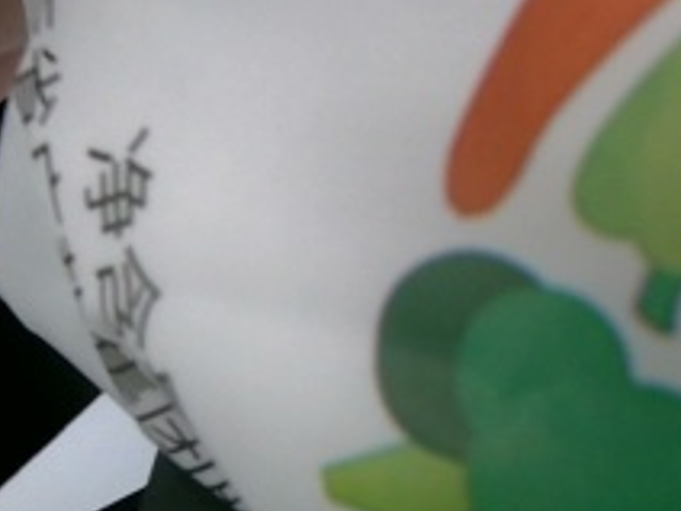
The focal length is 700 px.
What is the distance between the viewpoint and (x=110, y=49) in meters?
0.067

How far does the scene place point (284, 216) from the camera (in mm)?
56

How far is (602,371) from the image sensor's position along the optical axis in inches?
1.74

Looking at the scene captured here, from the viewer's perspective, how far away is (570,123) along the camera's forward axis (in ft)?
0.149

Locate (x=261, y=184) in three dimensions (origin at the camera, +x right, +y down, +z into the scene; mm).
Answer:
(-6, -6, 57)

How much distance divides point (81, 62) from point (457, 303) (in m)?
0.044

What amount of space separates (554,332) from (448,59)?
21mm

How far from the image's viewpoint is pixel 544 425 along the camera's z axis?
4.6 centimetres

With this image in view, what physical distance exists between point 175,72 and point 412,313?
1.19 inches

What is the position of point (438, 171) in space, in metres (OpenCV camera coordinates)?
(0.007, -0.006, 0.050)

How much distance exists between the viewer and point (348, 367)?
2.12 inches

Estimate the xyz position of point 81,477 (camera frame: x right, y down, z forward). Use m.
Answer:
(-0.124, 0.108, 0.355)

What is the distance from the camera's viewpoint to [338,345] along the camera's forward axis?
5.4 centimetres

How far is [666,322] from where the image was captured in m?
0.043

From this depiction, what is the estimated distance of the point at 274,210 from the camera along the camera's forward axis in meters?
0.056

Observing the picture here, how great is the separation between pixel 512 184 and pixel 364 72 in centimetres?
1.4

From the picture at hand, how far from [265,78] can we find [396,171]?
14 millimetres
